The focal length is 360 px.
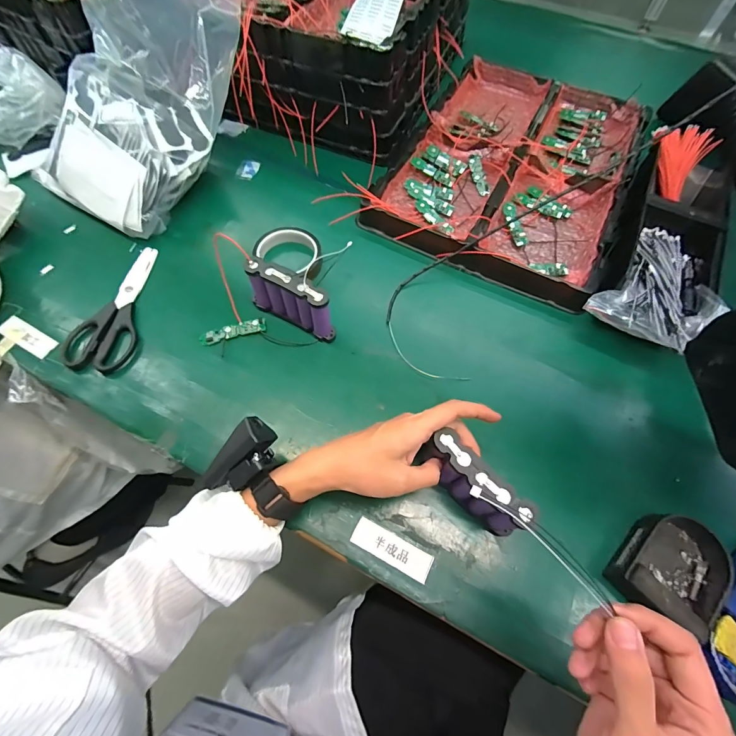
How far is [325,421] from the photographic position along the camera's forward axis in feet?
1.375

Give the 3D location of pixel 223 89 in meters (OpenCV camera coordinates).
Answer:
(-0.208, -0.402, 0.518)

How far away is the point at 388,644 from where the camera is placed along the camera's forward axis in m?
0.402

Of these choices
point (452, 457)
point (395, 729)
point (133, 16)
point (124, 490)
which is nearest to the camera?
point (452, 457)

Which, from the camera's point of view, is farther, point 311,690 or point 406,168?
point 406,168

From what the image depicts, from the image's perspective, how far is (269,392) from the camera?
0.431 metres

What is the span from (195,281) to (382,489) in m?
0.379

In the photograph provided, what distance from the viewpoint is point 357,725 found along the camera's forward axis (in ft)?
1.152

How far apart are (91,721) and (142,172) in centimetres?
57.2

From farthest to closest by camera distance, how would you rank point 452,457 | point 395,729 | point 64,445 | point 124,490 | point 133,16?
point 124,490 → point 64,445 → point 133,16 → point 395,729 → point 452,457

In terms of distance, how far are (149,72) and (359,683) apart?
0.856 m

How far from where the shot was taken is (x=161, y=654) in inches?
11.28

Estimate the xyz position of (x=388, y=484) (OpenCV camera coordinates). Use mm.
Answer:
(18, 100, 309)

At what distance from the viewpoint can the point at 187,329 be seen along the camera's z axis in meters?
0.461

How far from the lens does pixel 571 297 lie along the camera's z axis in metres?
0.485

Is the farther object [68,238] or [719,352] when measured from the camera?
[68,238]

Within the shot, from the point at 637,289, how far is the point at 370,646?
20.66 inches

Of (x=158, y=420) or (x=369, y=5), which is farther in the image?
(x=369, y=5)

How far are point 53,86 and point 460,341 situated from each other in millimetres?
739

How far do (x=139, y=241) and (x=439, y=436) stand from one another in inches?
19.88

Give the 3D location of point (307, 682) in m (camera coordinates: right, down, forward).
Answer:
(-0.065, 0.337, 0.389)

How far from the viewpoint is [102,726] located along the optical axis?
21.9 cm

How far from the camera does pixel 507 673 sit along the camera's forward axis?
431 millimetres
